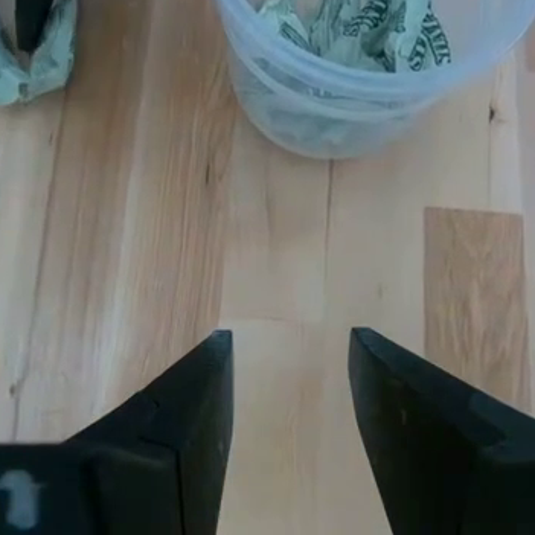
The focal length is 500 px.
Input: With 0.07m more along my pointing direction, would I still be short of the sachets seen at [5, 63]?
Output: Yes
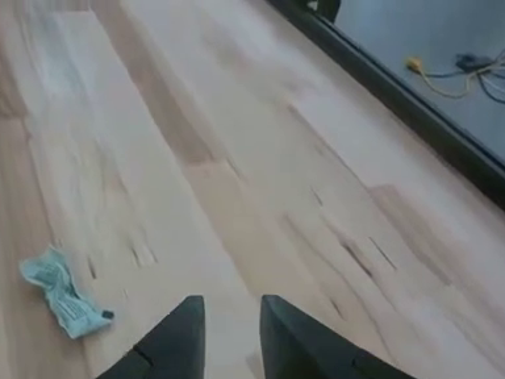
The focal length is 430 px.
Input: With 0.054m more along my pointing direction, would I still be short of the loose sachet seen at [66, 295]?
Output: Yes
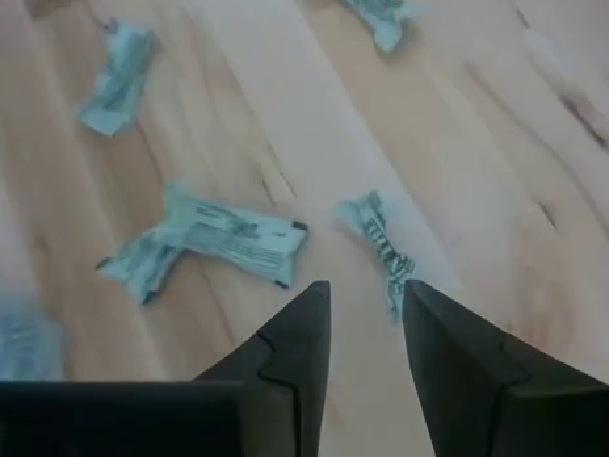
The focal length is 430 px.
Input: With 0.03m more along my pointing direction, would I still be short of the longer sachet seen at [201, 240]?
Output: Yes
